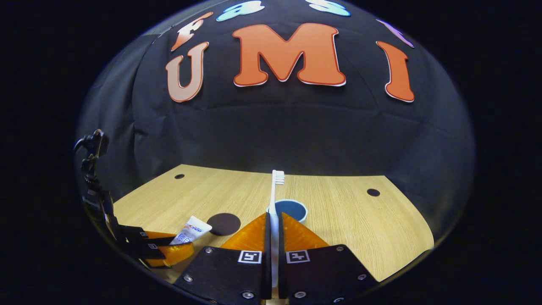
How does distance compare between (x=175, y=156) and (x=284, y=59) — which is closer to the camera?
(x=284, y=59)

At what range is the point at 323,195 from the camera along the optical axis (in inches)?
15.84

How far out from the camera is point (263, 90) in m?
0.40

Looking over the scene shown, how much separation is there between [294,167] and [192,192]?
1.322 ft

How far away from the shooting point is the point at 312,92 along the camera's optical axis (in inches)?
14.46

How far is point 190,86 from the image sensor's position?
1.381 ft

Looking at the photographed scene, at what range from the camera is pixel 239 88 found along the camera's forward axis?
16.09 inches

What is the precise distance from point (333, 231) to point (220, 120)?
0.56m

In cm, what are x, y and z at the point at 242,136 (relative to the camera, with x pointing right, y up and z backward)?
(-11.4, 8.6, -51.2)

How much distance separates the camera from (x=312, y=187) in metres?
0.46

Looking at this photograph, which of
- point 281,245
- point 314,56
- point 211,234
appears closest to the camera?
point 281,245

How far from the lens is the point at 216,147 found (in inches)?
22.39

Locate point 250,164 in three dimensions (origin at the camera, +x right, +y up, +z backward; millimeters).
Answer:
(-90, -44, -580)

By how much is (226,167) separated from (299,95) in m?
0.47

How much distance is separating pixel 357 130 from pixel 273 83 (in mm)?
332

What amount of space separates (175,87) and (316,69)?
574 mm

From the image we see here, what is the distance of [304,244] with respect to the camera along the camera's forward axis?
7.8 centimetres

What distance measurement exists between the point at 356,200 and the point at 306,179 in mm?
216

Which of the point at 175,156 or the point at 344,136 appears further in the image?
the point at 175,156

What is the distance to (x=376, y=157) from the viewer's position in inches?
16.53

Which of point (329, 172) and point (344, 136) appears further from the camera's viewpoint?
point (329, 172)

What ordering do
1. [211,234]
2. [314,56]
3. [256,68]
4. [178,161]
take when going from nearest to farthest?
[211,234] → [314,56] → [256,68] → [178,161]

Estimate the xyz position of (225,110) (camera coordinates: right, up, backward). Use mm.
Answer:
(-176, 196, -465)
